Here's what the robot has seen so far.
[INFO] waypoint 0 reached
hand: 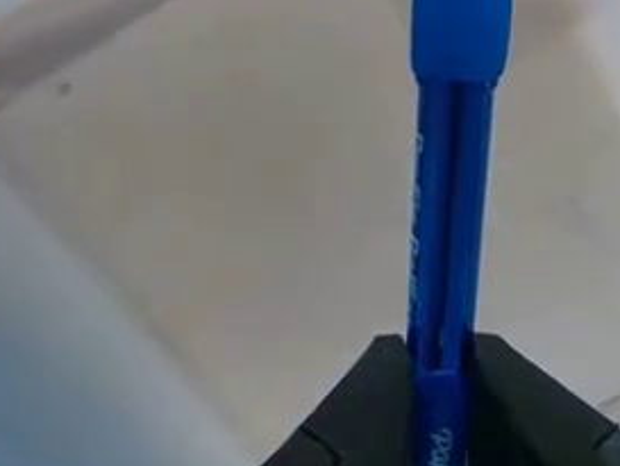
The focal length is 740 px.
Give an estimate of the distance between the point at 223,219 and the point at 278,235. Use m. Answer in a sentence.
The vector from the point at 223,219 to the point at 278,235 has a length of 0.011 m.

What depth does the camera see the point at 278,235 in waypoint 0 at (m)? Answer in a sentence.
The point at 278,235 in waypoint 0 has a depth from the camera of 0.151 m.

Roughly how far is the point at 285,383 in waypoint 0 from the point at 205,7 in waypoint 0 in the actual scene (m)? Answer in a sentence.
The distance separating the point at 285,383 in waypoint 0 and the point at 205,7 in waypoint 0 is roughly 0.080 m.

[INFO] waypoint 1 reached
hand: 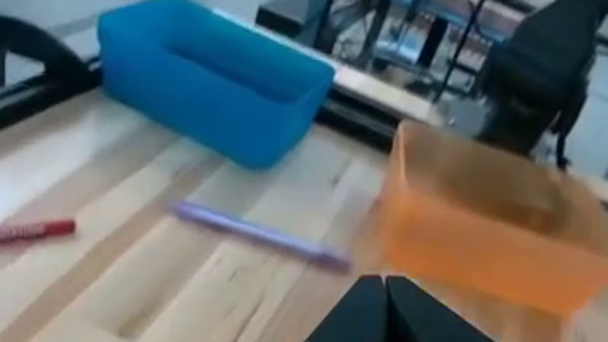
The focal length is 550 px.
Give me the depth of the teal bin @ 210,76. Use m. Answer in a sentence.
From the lens, the teal bin @ 210,76 is about 0.449 m away.

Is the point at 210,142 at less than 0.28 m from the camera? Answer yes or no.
no

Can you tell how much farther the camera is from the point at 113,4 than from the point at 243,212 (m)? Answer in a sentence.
In this image, the point at 113,4 is behind the point at 243,212 by roughly 2.615 m.

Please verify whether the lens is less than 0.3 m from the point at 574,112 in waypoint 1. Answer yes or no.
no

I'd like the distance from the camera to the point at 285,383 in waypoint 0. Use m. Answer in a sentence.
From where the picture was taken, the point at 285,383 in waypoint 0 is about 0.164 m away.

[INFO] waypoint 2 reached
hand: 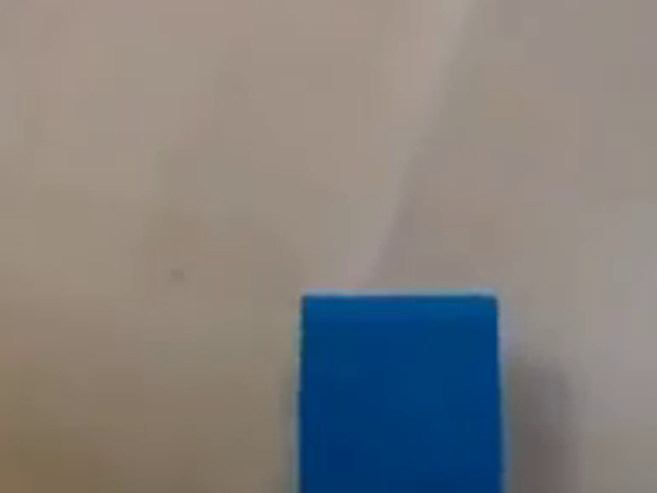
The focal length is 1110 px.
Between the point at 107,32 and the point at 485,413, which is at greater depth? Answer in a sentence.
As for the point at 107,32 and the point at 485,413, the farther away is the point at 107,32.

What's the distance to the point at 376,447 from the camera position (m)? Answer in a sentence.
Relative to the camera, the point at 376,447 sits at a depth of 0.092 m.

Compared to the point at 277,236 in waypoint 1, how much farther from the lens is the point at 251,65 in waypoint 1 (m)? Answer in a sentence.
How much farther the point at 251,65 in waypoint 1 is than the point at 277,236 in waypoint 1 from the camera: 0.159 m.

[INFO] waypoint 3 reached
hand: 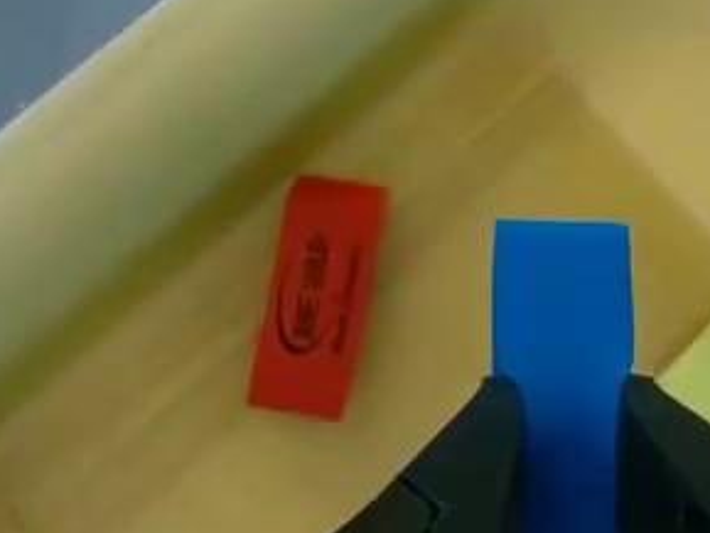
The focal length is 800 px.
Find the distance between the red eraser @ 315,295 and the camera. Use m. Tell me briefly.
The scene depth at the red eraser @ 315,295 is 0.173 m.

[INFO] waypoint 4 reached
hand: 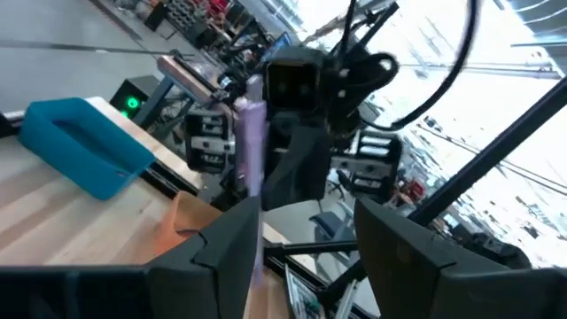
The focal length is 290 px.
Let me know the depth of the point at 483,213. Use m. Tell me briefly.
The point at 483,213 sits 3.784 m from the camera.

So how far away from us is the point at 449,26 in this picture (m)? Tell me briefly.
The point at 449,26 is at a depth of 3.231 m.

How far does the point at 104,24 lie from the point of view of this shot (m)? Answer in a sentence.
The point at 104,24 appears at a camera distance of 4.000 m.

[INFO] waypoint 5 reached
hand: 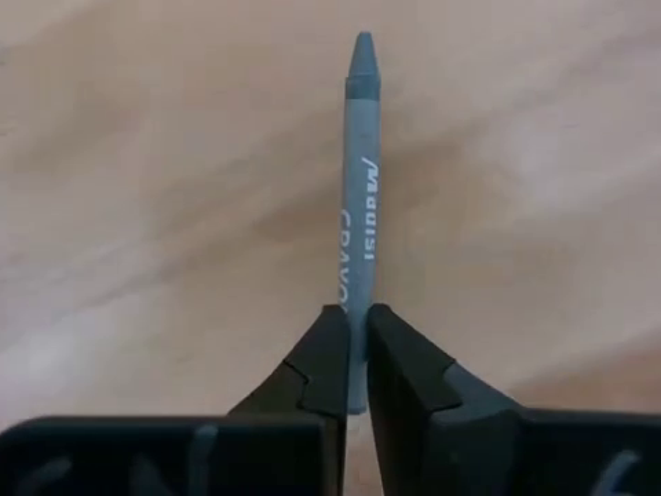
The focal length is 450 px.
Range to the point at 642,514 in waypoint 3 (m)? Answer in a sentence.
Measured from the camera, the point at 642,514 in waypoint 3 is 0.078 m away.

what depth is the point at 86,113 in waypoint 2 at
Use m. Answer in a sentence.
The distance from the camera to the point at 86,113 in waypoint 2 is 0.116 m.

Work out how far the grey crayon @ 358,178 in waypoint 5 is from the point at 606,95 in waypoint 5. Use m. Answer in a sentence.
The 3D distance between the grey crayon @ 358,178 in waypoint 5 and the point at 606,95 in waypoint 5 comes to 0.064 m.

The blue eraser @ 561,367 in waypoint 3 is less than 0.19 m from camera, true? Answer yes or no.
yes

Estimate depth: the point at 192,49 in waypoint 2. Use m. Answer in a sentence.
The scene depth at the point at 192,49 in waypoint 2 is 0.118 m.

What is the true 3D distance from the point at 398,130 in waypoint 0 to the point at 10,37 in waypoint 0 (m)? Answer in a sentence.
The direct distance between the point at 398,130 in waypoint 0 and the point at 10,37 in waypoint 0 works out to 0.072 m.

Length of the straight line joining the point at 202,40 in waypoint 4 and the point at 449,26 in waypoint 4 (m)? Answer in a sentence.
Going straight from the point at 202,40 in waypoint 4 to the point at 449,26 in waypoint 4 covers 3.887 m.

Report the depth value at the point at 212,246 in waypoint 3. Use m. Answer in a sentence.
By my estimate, the point at 212,246 in waypoint 3 is 0.181 m from the camera.

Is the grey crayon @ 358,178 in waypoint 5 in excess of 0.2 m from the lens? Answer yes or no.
no

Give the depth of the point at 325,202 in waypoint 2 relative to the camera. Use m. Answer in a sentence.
The distance between the camera and the point at 325,202 in waypoint 2 comes out to 0.112 m.

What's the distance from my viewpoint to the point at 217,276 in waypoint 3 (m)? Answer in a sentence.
Relative to the camera, the point at 217,276 in waypoint 3 sits at a depth of 0.180 m.

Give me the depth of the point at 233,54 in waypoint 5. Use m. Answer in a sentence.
In camera coordinates, the point at 233,54 in waypoint 5 has a depth of 0.106 m.

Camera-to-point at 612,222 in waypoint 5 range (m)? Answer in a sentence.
The distance from the camera to the point at 612,222 in waypoint 5 is 0.113 m.

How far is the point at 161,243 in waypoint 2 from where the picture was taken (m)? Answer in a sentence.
The estimated depth of the point at 161,243 in waypoint 2 from the camera is 0.111 m.

